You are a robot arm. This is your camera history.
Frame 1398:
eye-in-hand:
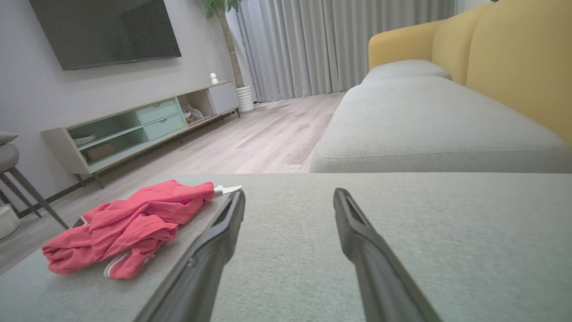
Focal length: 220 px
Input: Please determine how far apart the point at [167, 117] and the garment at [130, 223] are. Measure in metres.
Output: 2.2 metres
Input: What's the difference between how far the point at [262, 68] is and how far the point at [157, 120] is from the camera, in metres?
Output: 1.7 metres
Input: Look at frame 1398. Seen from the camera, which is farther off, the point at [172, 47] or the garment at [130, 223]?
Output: the point at [172, 47]
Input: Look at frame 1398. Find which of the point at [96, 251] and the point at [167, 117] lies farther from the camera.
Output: the point at [167, 117]
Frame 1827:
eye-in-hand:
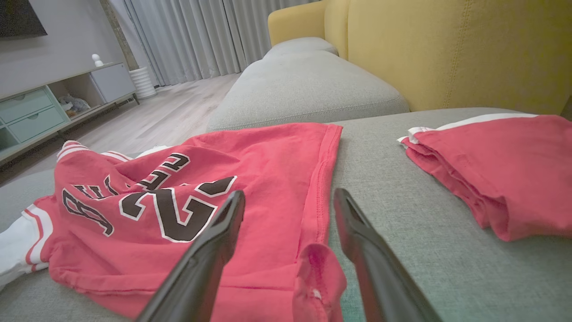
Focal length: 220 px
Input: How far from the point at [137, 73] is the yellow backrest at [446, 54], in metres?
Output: 3.4 metres
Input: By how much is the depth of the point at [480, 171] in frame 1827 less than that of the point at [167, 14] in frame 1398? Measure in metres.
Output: 2.1 metres
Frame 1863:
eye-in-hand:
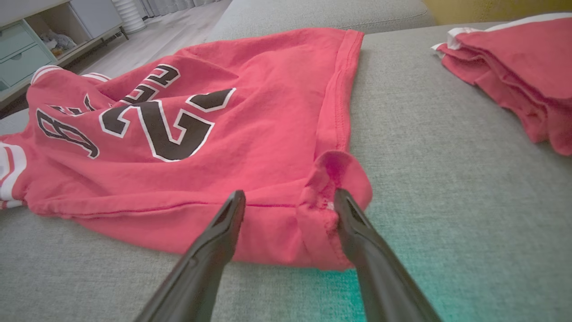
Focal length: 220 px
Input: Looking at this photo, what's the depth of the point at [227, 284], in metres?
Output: 0.1 metres
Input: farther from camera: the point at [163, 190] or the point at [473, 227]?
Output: the point at [163, 190]
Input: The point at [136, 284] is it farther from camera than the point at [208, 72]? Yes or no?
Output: no
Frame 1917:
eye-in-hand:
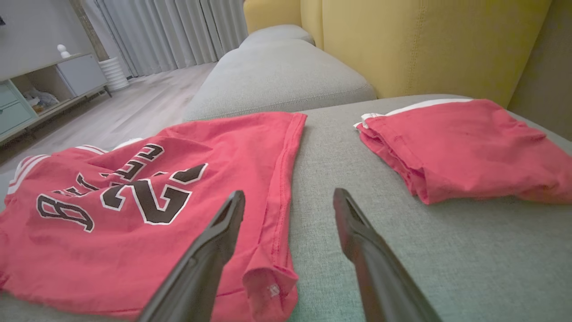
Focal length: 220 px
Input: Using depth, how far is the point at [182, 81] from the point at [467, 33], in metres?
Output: 2.8 metres
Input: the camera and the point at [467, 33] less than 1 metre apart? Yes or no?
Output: yes
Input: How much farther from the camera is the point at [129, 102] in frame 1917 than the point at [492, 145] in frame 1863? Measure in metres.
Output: 2.1 metres
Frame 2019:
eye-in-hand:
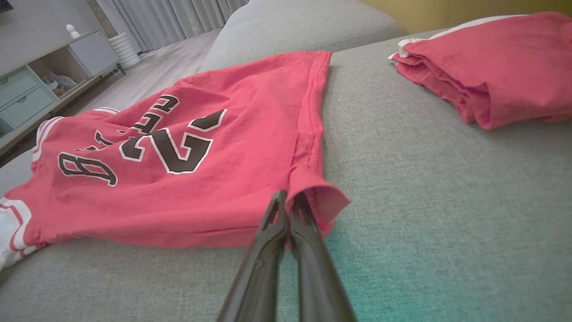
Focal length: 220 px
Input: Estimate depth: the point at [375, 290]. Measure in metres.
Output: 0.1 metres
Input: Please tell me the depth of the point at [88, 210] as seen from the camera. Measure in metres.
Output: 0.2 metres
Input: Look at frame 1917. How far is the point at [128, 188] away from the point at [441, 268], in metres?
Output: 0.3 metres
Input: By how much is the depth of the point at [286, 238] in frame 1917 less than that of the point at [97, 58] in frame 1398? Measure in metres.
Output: 1.6 metres
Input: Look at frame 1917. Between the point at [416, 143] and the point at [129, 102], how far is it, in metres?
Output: 2.7 metres
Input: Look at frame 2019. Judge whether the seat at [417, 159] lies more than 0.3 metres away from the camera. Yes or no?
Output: no
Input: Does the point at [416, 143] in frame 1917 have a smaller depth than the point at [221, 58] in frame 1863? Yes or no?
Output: yes
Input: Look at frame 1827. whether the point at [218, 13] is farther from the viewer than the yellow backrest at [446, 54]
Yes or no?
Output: yes
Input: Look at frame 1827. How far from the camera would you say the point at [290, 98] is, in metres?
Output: 0.6 metres
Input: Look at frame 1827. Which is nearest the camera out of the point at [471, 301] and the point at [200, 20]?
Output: the point at [471, 301]
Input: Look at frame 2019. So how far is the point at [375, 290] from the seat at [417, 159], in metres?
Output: 0.1 metres
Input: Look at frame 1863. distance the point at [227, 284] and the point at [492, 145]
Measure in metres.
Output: 0.2 metres
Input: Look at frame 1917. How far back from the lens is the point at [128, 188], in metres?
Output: 0.2 metres
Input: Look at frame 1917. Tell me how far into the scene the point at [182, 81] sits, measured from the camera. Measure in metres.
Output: 2.6 metres
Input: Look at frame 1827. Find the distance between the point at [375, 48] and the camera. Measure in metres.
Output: 0.8 metres
